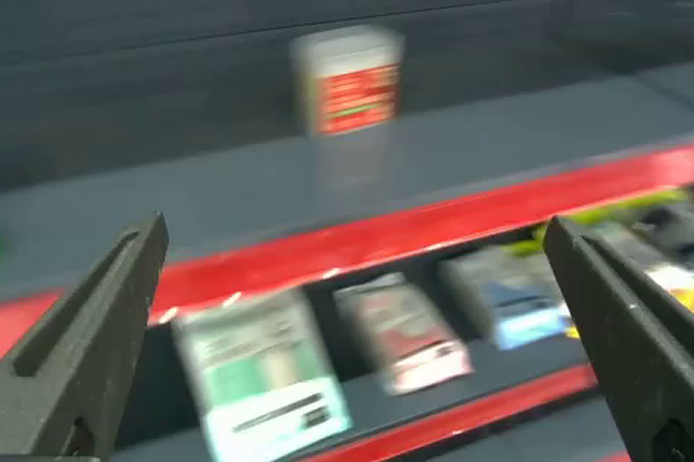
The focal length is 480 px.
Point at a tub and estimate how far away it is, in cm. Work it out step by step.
Location: (349, 80)
Opposite edges: (344, 29), (361, 129)
Size in the image = sqrt((361 - 344)^2 + (129 - 29)^2) = 101 px
True size ≈ 10.1 cm
Depth = focal length * true size / size in the image = 480 * 10.1 / 101 = 48.0 cm
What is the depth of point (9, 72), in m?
0.535
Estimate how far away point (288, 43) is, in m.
0.602
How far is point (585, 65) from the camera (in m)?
0.601
